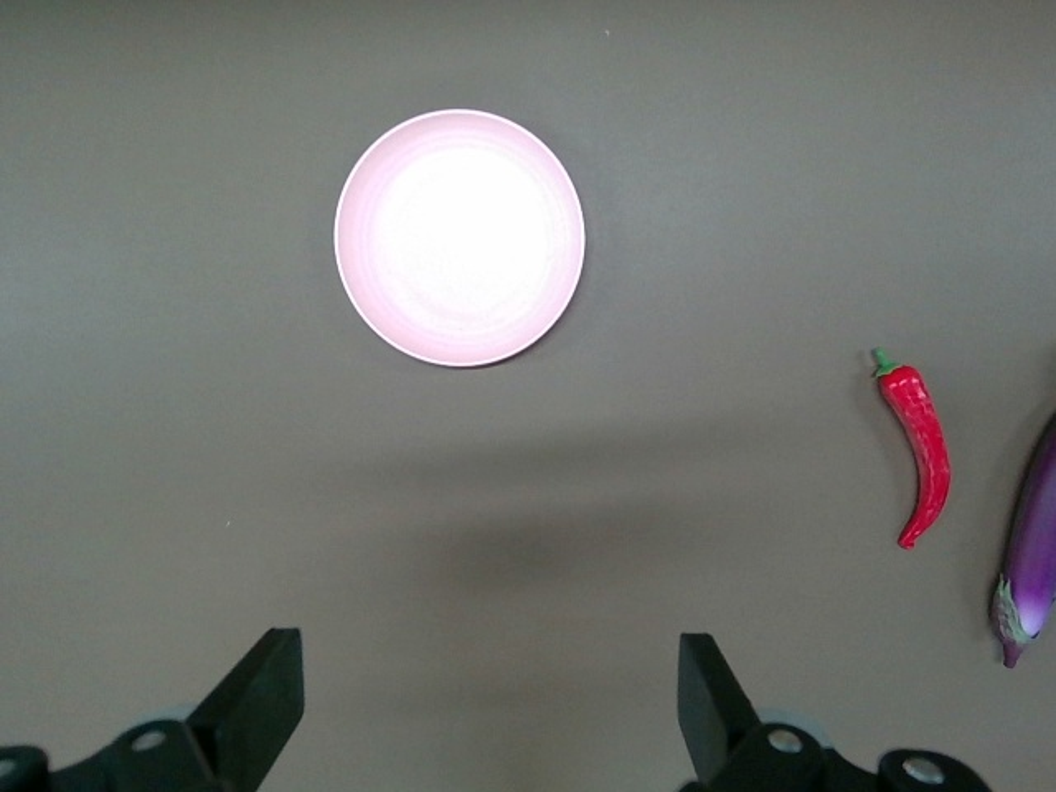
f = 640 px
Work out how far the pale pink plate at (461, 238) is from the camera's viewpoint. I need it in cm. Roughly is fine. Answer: The depth is 52 centimetres.
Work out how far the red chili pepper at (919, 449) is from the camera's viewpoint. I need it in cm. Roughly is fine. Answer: The depth is 53 centimetres.
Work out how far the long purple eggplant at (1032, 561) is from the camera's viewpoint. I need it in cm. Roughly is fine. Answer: The depth is 53 centimetres.
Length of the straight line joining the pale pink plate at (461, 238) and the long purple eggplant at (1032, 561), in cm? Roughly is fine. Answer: Close to 54 centimetres.
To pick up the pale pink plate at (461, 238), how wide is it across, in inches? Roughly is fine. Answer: About 8 inches across.
